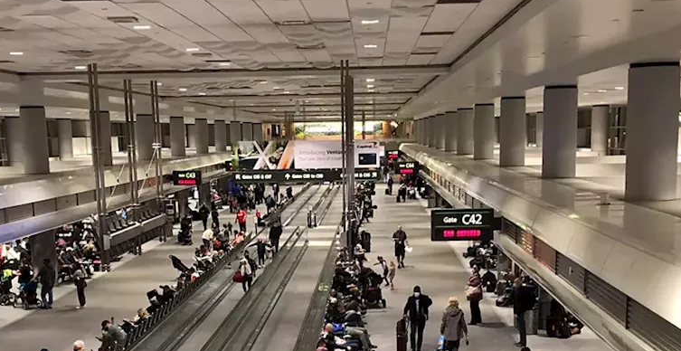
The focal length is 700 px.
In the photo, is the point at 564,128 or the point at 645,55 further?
the point at 564,128

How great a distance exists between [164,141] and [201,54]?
1279 inches

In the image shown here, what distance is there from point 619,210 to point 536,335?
6474mm

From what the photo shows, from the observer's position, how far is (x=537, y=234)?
10.3 metres

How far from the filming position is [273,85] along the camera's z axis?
2129cm

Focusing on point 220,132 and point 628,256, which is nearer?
point 628,256

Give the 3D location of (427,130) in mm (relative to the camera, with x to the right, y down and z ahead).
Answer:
(6192, -3173, 49073)

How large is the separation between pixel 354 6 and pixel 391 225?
2413 centimetres

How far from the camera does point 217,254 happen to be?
71.3ft

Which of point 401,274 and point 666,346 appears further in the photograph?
point 401,274

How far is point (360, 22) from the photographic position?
9850mm

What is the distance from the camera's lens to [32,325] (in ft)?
57.1

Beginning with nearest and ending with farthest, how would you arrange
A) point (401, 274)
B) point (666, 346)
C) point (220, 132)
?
point (666, 346) < point (401, 274) < point (220, 132)

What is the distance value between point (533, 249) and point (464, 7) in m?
4.62

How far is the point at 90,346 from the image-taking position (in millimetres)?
15229

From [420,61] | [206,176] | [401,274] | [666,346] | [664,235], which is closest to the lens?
[666,346]

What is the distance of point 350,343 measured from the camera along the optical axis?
13.1 metres

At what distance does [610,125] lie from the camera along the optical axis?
3405 cm

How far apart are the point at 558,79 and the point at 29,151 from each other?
14842 millimetres

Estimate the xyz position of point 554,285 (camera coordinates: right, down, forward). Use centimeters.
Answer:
(317, 163, 1005)

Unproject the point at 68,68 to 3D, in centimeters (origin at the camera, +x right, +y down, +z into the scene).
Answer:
(-589, -233, 1572)

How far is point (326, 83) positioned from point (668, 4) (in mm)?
15250

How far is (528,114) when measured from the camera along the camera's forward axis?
42.9 metres
